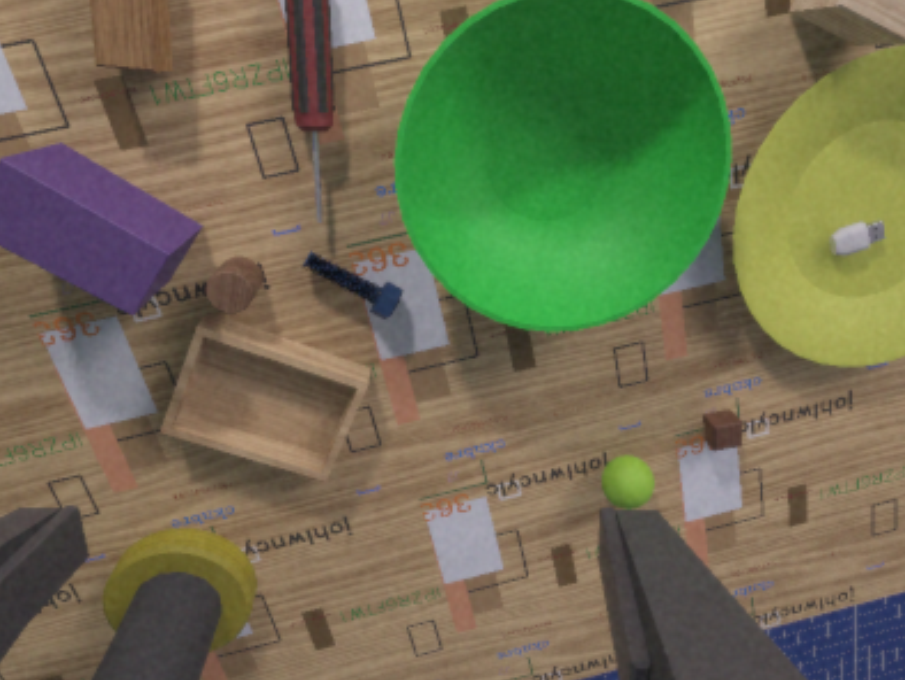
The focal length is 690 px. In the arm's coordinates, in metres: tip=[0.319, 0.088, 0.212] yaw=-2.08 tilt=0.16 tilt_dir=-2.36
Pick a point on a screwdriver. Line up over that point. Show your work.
Screwdriver: pixel (311, 56)
Where the gripper would land: (385, 180)
Gap right in the image ≈ -0.032 m
Gap up in the image ≈ 0.065 m
Image right, in the arm's axes = (cos(yaw), sin(yaw)) = (cos(-2.08), sin(-2.08)) = (-0.487, -0.873)
Image up, in the arm's axes = (-sin(yaw), cos(yaw)) = (0.873, -0.487)
Move = gap right × image right + gap up × image up = -0.032 × (-0.487, -0.873) + 0.065 × (0.873, -0.487) = (0.072, -0.004) m
New position = tip + move = (0.319, 0.088) + (0.072, -0.004) = (0.391, 0.084) m
Distance to move = √(0.072² + (-0.004)²) = 0.072 m
Lined up already (within 0.02 m)? 0.072 ≥ 0.02, so no
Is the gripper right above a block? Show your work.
Block: pixel (83, 223)
Where the gripper would land: (385, 180)
Gap right in the image ≈ -0.135 m
Gap up in the image ≈ -0.006 m
Image right, in the arm's axes = (cos(yaw), sin(yaw)) = (cos(-2.08), sin(-2.08)) = (-0.487, -0.873)
Image up, in the arm's axes = (-sin(yaw), cos(yaw)) = (0.873, -0.487)
Move = gap right × image right + gap up × image up = -0.135 × (-0.487, -0.873) + (-0.006) × (0.873, -0.487) = (0.061, 0.121) m
New position = tip + move = (0.319, 0.088) + (0.061, 0.121) = (0.380, 0.209) m
Distance to move = √(0.061² + 0.121²) = 0.136 m
Lined up (within 0.02 m)? 0.136 ≥ 0.02, so no
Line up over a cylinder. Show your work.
Cylinder: pixel (233, 286)
Where the gripper would land: (385, 180)
Gap right in the image ≈ -0.082 m
Gap up in the image ≈ -0.048 m
Image right, in the arm's axes = (cos(yaw), sin(yaw)) = (cos(-2.08), sin(-2.08)) = (-0.487, -0.873)
Image up, in the arm's axes = (-sin(yaw), cos(yaw)) = (0.873, -0.487)
Move = gap right × image right + gap up × image up = -0.082 × (-0.487, -0.873) + (-0.048) × (0.873, -0.487) = (-0.002, 0.095) m
New position = tip + move = (0.319, 0.088) + (-0.002, 0.095) = (0.317, 0.183) m
Distance to move = √((-0.002)² + 0.095²) = 0.095 m
Lined up already (within 0.02 m)? 0.095 ≥ 0.02, so no
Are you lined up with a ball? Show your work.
Ball: pixel (628, 483)
Where the gripper would land: (385, 180)
Gap right in the image ≈ 0.142 m
Gap up in the image ≈ -0.193 m
Image right, in the arm's axes = (cos(yaw), sin(yaw)) = (cos(-2.08), sin(-2.08)) = (-0.487, -0.873)
Image up, in the arm's axes = (-sin(yaw), cos(yaw)) = (0.873, -0.487)
Move = gap right × image right + gap up × image up = 0.142 × (-0.487, -0.873) + (-0.193) × (0.873, -0.487) = (-0.238, -0.030) m
New position = tip + move = (0.319, 0.088) + (-0.238, -0.030) = (0.081, 0.058) m
Distance to move = √((-0.238)² + (-0.030)²) = 0.240 m
Lined up (within 0.02 m)? 0.240 ≥ 0.02, so no
